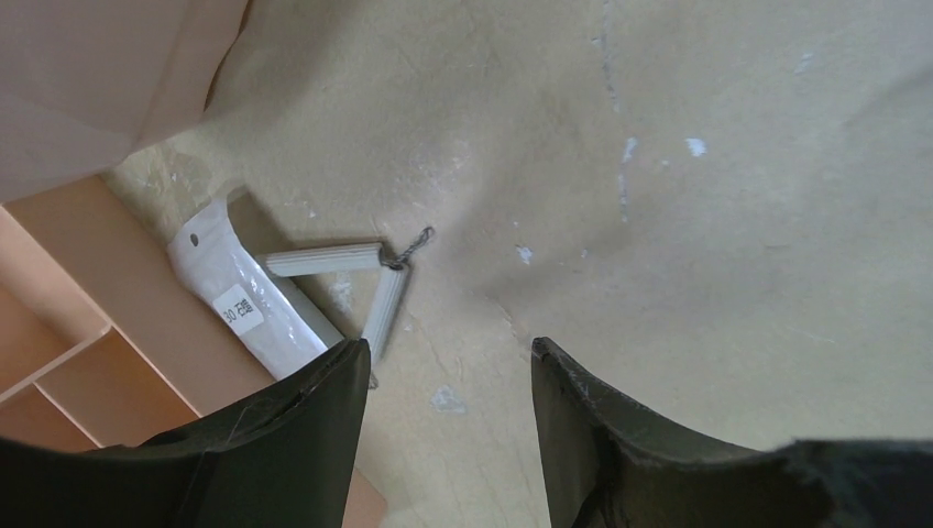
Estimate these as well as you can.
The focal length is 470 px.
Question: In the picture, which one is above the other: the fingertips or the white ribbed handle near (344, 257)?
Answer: The white ribbed handle near (344, 257) appears above the fingertips in the picture.

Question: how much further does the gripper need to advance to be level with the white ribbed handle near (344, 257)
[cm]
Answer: Looking down the gripper's axis, the fingertips are behind the white ribbed handle near (344, 257) by 5.5 centimeters.

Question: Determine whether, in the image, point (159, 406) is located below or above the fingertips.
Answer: In the image, point (159, 406) is below the fingertips.

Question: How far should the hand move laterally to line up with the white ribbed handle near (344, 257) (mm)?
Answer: The left/right gap between the gripper fingers and the white ribbed handle near (344, 257) measures 46 millimeters to the left.

